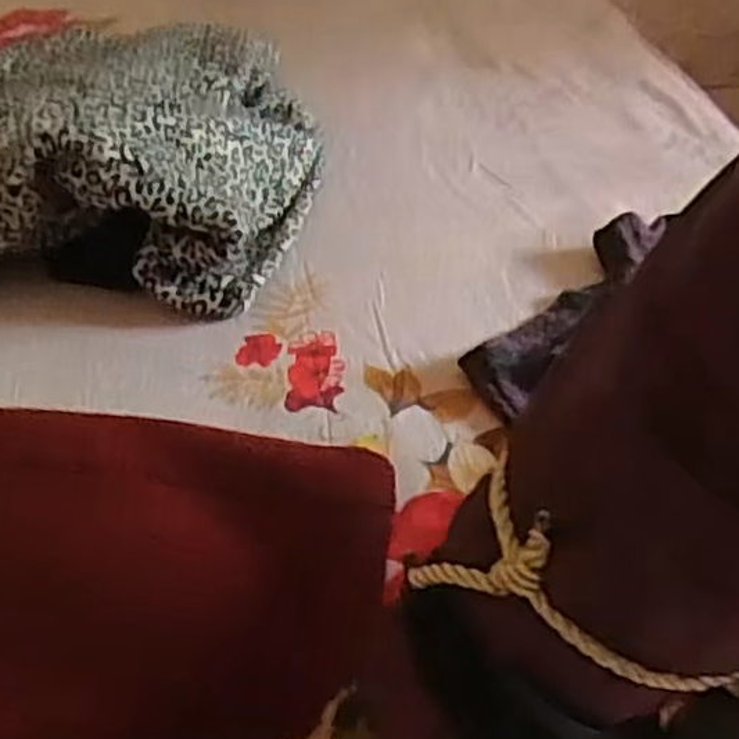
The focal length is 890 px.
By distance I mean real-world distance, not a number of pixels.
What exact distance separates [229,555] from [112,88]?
0.435m

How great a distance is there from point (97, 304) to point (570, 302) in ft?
1.022

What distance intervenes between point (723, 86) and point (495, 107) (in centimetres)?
73.5

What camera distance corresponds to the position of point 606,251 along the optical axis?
64.2cm

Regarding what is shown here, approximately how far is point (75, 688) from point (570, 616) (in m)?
0.197

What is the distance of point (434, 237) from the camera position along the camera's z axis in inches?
25.98

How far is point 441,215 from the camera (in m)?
0.686

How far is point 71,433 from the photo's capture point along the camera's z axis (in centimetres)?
37.9

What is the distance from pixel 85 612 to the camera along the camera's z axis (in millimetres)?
342

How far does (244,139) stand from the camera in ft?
2.111

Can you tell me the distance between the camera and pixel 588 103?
868 mm

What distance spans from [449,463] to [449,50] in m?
0.608

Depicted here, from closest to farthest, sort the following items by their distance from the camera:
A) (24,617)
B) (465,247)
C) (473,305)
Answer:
(24,617)
(473,305)
(465,247)

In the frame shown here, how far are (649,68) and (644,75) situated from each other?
26mm

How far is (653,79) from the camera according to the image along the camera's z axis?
914 millimetres

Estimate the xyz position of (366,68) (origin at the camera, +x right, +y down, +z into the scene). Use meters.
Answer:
(-0.003, -0.305, 0.917)

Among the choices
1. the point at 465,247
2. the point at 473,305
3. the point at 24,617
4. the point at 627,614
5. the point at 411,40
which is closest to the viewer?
the point at 627,614

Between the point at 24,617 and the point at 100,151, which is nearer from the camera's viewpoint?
the point at 24,617

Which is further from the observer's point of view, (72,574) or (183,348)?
(183,348)

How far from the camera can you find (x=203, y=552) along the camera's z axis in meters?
0.360

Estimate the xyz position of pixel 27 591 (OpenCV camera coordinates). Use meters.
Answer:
(-0.134, 0.087, 0.342)

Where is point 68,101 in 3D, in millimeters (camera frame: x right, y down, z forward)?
(-214, -190, 632)
